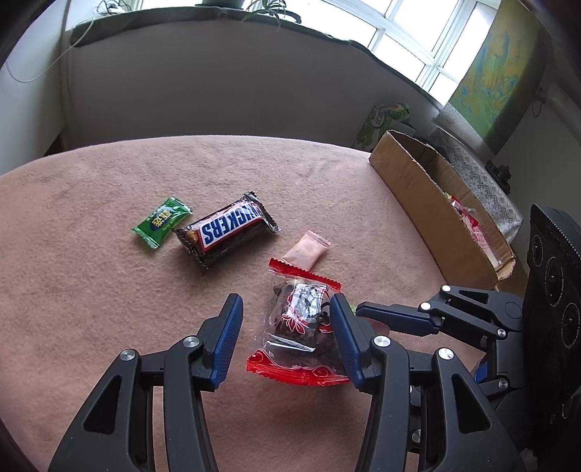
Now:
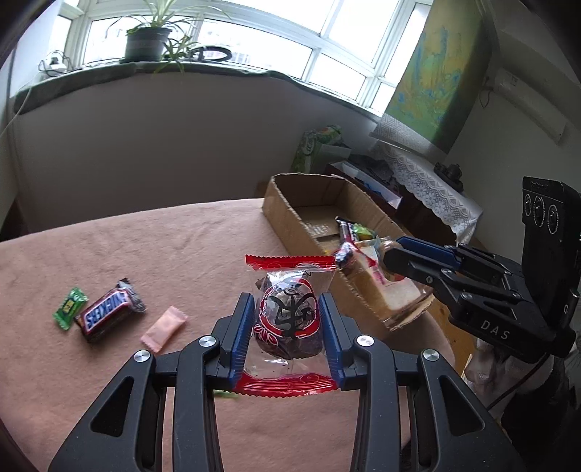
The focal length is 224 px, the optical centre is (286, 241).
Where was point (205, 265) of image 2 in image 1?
[335, 197]
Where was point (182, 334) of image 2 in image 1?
[324, 262]
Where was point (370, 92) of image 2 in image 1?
[428, 80]
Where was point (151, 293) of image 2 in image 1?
[282, 214]
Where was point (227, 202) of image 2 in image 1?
[336, 147]
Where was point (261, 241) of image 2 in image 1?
[376, 188]
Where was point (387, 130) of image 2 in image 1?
[448, 120]
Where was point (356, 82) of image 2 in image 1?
[415, 67]
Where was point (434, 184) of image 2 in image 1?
[486, 180]
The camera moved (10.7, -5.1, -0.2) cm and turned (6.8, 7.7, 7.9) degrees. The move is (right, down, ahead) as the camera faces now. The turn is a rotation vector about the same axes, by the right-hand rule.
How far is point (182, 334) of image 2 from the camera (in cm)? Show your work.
Match in image 1: (324, 262)
Lens distortion: too large to triangulate
Estimated depth ~ 17.9 cm
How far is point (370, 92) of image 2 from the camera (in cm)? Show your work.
Match in image 1: (428, 80)
Lens distortion: too large to triangulate
Estimated depth ~ 167.1 cm
